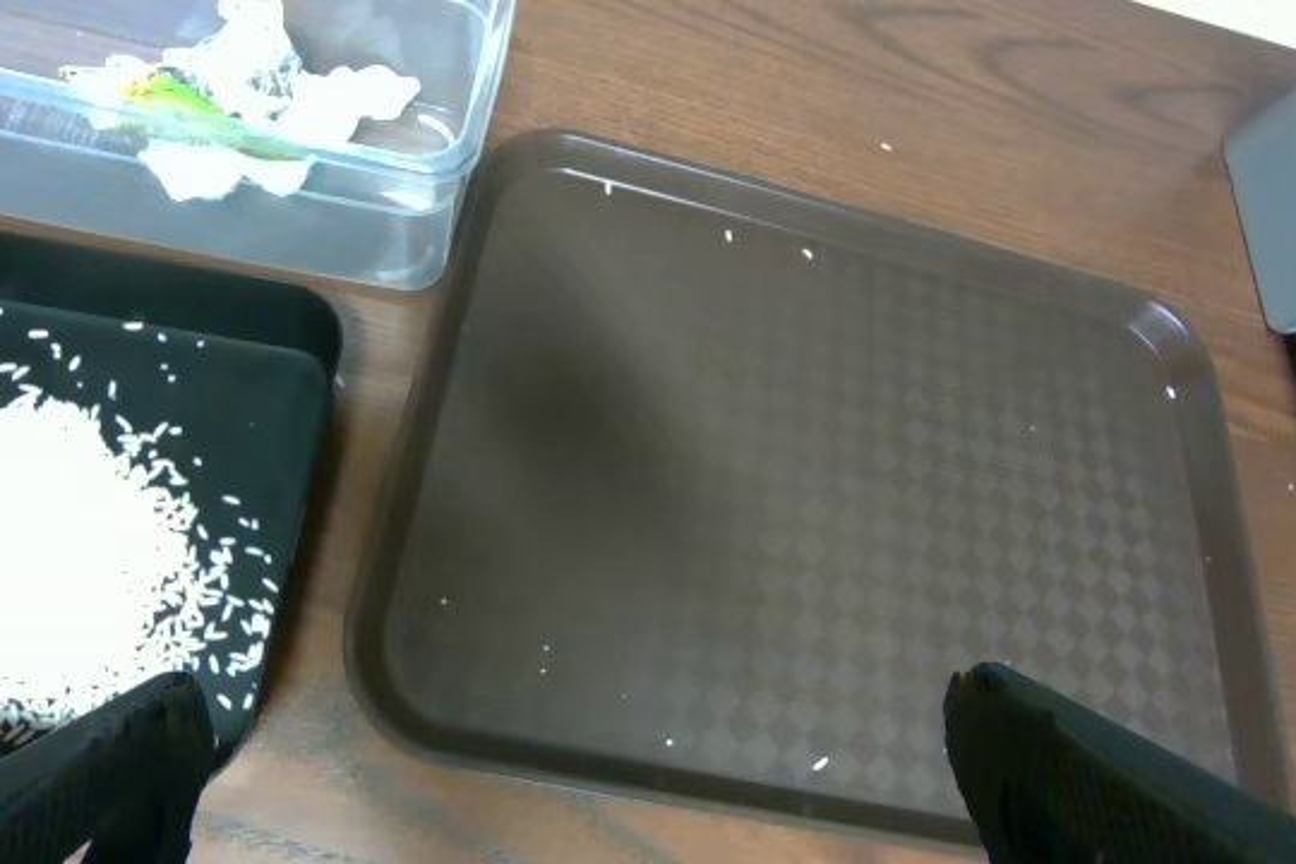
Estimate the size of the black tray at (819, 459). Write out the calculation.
Physical size ≈ 42.0 cm
Edges: (414, 422), (1266, 646)
Apparent size = √((1266 − 414)² + (646 − 422)²) = 881 px
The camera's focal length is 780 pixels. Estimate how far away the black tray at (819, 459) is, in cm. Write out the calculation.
Depth = focal length × physical size ÷ apparent size = 780 × 42.0 ÷ 881 = 37.2 cm
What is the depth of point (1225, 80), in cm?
54.0
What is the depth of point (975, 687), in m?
0.091
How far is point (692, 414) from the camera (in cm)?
36.4
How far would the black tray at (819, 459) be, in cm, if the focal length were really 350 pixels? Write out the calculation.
Depth = focal length × physical size ÷ apparent size = 350 × 42.0 ÷ 881 = 16.7 cm
